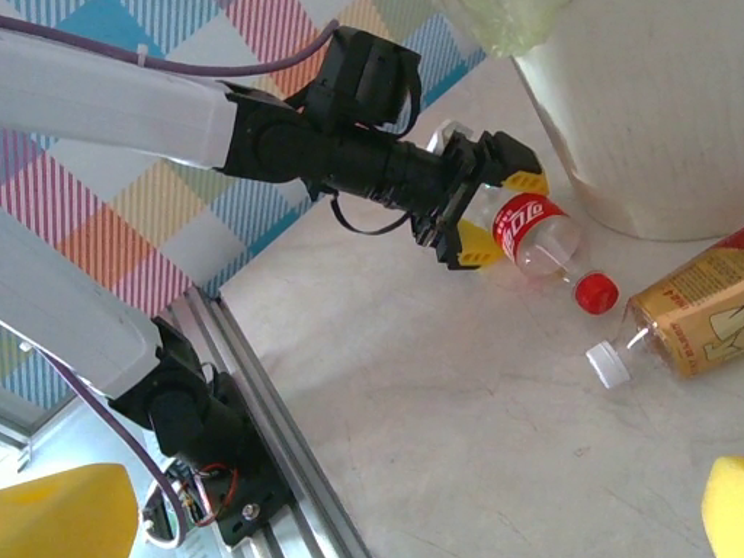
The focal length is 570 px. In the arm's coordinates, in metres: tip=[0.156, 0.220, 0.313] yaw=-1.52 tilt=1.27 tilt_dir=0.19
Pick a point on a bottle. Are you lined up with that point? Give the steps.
Bottle: at (534, 230)
Going straight down, the gripper lands: below the picture
Offset right in the picture ≈ -0.003 m
Offset up in the picture ≈ 0.322 m
Picture right, in the arm's axes = (cos(yaw), sin(yaw)) = (cos(-1.52), sin(-1.52)) = (0.051, -0.999)
Picture up, in the arm's axes = (-sin(yaw), cos(yaw)) = (0.999, 0.051)
Move = offset right × picture right + offset up × picture up = -0.003 × (0.051, -0.999) + 0.322 × (0.999, 0.051) = (0.322, 0.019) m
Target = tip + move = (0.156, 0.220) + (0.322, 0.019) = (0.478, 0.239) m
Distance to move = √(0.322² + 0.019²) = 0.323 m
Lined up (within 0.02 m)? 0.323 ≥ 0.02, so no
